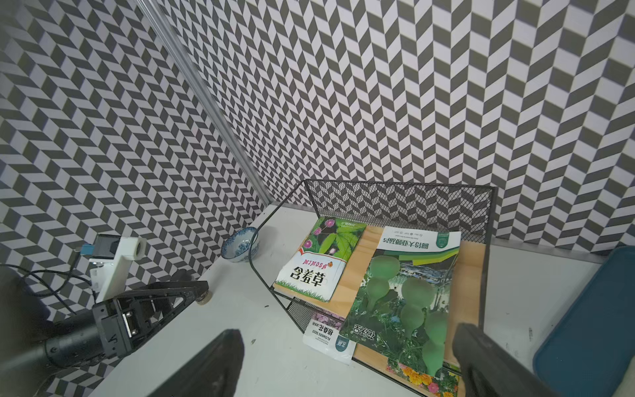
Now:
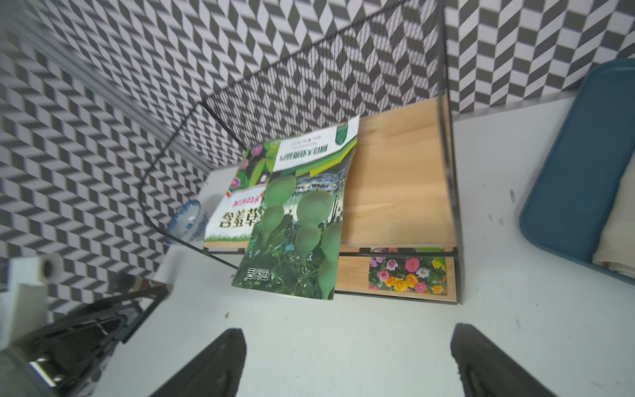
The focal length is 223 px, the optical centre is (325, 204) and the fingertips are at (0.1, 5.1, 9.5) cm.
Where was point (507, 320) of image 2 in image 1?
out of view
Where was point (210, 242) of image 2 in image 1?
[279, 286]
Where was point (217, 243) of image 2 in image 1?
[284, 288]
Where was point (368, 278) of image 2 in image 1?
[388, 359]
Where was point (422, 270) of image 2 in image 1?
[439, 373]
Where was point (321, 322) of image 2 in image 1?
[331, 379]
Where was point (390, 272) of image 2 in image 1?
[410, 363]
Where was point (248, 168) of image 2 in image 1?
[320, 235]
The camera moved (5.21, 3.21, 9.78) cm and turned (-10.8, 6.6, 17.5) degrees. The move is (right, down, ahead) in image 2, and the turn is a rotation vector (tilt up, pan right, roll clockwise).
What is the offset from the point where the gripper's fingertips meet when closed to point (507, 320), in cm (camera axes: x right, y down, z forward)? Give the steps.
Match in image 1: out of view, so can't triangulate
Depth by eye ≈ 25.2 cm
Right of the camera ≈ 20.6 cm
Down from the camera ≈ 12.3 cm
From the fingertips = (right, down, depth) − fingertips = (20.6, 12.3, 25.2) − (0.1, 5.1, 9.5) = (20.5, 7.2, 15.7) cm
Between the fingers? no
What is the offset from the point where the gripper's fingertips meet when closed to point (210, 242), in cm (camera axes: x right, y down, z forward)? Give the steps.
Match in image 1: (279, 286)
Lens distortion: small
Without the rotation = (279, 286) rotated by (10.8, -6.6, -17.5) degrees = (275, 256)
Parallax in x = 275 − 210 = 65 px
Pixels from centre = 275 − 325 = -50 px
Depth = (focal length × move right − pixels from centre × move ahead) ÷ parallax = (223 × 5.21 − (-50) × 9.78) ÷ 65 = (1161.83 − (-489)) ÷ 65 = 1650.83 ÷ 65 = 25.4 cm
Right of the camera ≈ -13.2 cm
Down from the camera ≈ 4.2 cm
From the fingertips = (right, down, depth) − fingertips = (-13.2, 4.2, 25.4) − (0.1, 5.1, 9.5) = (-13.3, -0.9, 15.9) cm
Between the fingers? no
